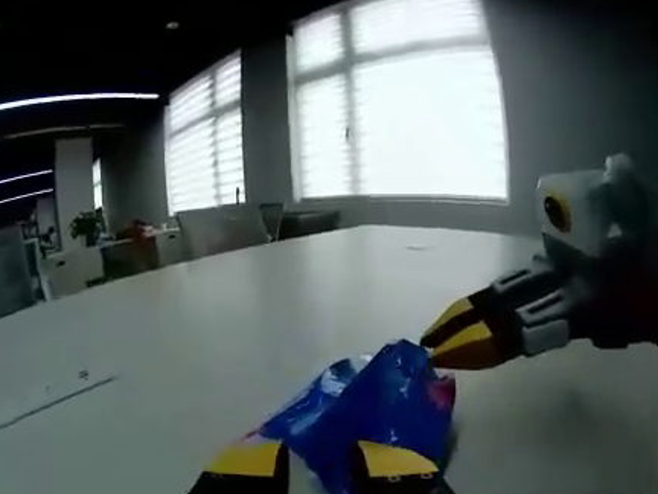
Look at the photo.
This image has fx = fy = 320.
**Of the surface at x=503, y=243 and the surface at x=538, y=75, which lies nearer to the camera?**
The surface at x=503, y=243 sits closer.

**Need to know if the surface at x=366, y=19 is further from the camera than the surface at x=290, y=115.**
no

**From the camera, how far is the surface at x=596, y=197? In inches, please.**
Roughly 5.5 inches.

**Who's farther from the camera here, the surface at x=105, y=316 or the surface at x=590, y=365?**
That's the surface at x=105, y=316.

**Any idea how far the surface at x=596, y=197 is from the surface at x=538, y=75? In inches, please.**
Close to 79.2 inches.

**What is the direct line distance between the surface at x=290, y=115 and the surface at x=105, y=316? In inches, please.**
That's roughly 99.0 inches.

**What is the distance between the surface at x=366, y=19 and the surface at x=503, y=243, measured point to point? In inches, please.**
It's about 83.2 inches.

